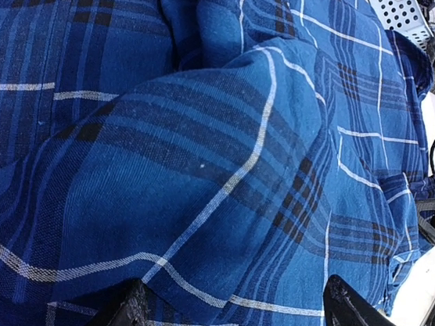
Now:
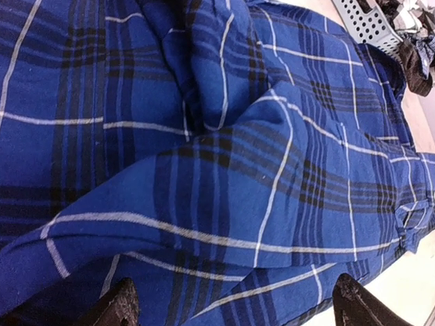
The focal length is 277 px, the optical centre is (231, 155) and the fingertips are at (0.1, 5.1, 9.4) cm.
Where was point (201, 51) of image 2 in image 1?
out of view
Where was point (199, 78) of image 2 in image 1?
[208, 34]
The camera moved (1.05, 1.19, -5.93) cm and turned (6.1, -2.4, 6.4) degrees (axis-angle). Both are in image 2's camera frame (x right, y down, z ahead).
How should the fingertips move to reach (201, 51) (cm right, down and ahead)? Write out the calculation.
Match in image 1: out of view, so can't triangulate
Estimated depth ≈ 16.6 cm
Right of the camera ≈ -1.9 cm
Down from the camera ≈ -6.6 cm
From the fingertips = (right, down, depth) - fingertips = (-1.9, -6.6, 16.6) - (0.1, 5.1, 9.4) = (-2.0, -11.7, 7.2) cm
Would the fingertips close on that exact spot? no
